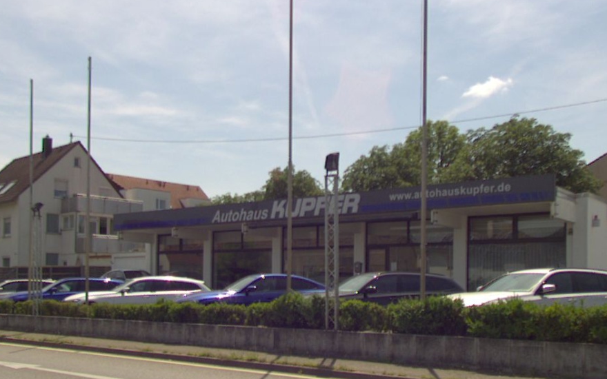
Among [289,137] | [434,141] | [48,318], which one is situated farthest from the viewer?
[434,141]

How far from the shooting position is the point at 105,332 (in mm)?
15825

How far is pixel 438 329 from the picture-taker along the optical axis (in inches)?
419

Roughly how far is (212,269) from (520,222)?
13.7 metres

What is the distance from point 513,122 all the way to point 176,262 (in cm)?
2628

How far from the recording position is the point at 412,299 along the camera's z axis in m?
11.0

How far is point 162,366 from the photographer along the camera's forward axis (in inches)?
457

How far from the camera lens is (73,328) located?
1674 cm

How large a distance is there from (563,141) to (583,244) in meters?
27.0

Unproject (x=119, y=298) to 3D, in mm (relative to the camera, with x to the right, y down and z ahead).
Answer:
(-5362, 3076, 19506)

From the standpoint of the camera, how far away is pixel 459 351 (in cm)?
1022

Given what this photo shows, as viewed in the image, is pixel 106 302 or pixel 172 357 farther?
pixel 106 302

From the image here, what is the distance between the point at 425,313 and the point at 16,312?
15958 millimetres

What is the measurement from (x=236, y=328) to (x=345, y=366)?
3512 millimetres

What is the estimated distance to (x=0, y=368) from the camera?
11.5m

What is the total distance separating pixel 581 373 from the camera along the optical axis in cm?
909

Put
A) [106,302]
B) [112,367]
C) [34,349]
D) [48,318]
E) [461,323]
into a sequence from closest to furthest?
1. [461,323]
2. [112,367]
3. [34,349]
4. [48,318]
5. [106,302]

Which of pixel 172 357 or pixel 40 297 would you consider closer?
pixel 172 357

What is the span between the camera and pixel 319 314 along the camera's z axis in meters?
12.1

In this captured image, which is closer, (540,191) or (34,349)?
(34,349)

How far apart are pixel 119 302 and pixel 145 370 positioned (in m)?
8.63

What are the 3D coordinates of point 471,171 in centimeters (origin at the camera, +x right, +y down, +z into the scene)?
(1096, -101, 4646)

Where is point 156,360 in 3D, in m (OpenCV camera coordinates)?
(-2.76, 3.09, 12.50)
